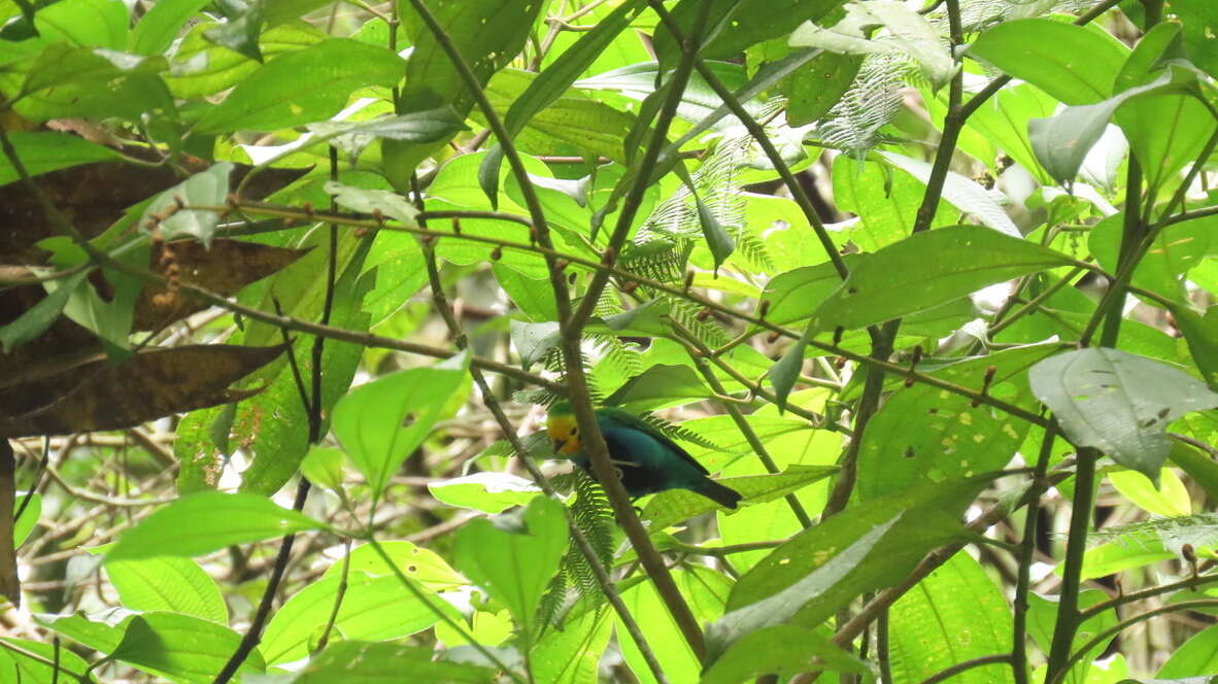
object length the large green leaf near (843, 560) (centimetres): 16.3
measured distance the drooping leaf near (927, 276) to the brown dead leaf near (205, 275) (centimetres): 36.2
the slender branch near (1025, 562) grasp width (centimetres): 0.7
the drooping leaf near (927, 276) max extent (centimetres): 12.7
